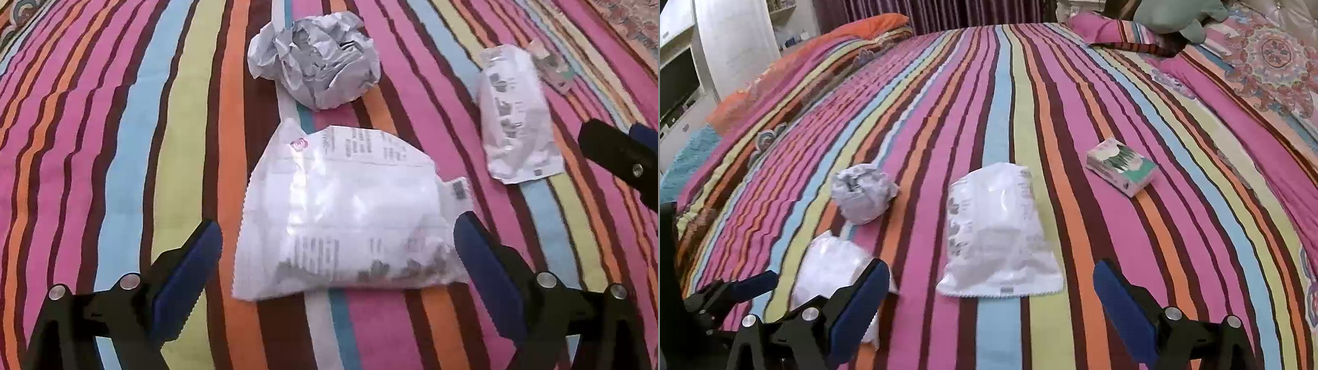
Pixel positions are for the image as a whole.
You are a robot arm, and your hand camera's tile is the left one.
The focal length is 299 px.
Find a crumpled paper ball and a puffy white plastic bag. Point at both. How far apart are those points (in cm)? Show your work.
Crumpled paper ball: at (320, 61), depth: about 15.9 cm
Puffy white plastic bag: at (345, 213), depth: about 12.0 cm
Difference in the image plane: about 7.4 cm
Depth difference = 15.9 - 12.0 = 3.9 cm
Distance = sqrt(difference in the image plane^2 + depth difference^2) = sqrt(7.4^2 + 3.9^2) = 8.4 cm
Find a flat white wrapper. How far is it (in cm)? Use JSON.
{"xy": [516, 112], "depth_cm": 17.1}
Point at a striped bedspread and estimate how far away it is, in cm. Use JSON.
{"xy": [95, 97], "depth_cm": 17.4}
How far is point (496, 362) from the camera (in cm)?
11.1
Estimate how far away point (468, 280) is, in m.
0.14
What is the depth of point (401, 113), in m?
0.20
